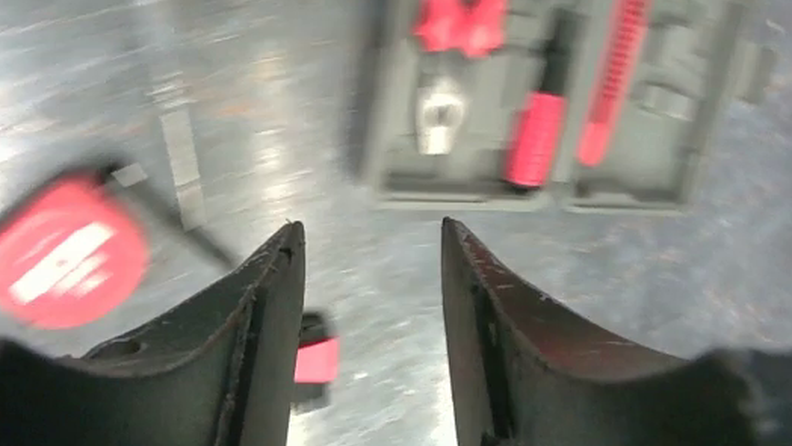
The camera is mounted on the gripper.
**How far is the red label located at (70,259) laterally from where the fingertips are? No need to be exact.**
5 inches left.

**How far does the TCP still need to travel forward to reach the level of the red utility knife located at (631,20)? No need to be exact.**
8 inches.

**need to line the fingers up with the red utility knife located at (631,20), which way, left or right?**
Right.

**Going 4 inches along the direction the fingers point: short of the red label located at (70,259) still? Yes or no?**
No.

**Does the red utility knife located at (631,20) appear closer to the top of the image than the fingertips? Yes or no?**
Yes.

